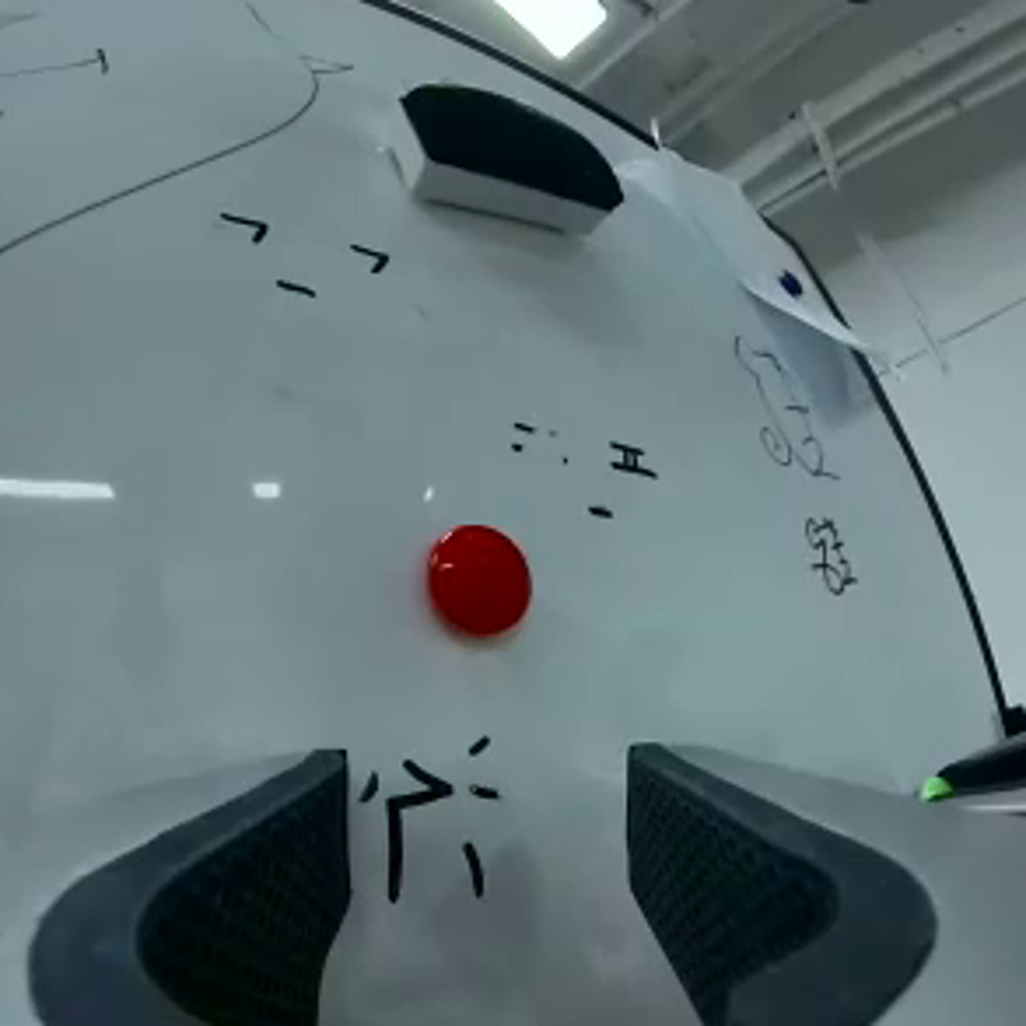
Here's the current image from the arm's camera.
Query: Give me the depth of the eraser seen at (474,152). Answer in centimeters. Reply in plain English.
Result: Measured from the camera, the eraser seen at (474,152) is 20.3 cm away.
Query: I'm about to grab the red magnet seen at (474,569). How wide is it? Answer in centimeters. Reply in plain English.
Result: The physical width of the red magnet seen at (474,569) comes out to 2.8 cm.
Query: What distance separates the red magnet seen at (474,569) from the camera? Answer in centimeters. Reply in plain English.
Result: In camera coordinates, the red magnet seen at (474,569) has a depth of 13.7 cm.
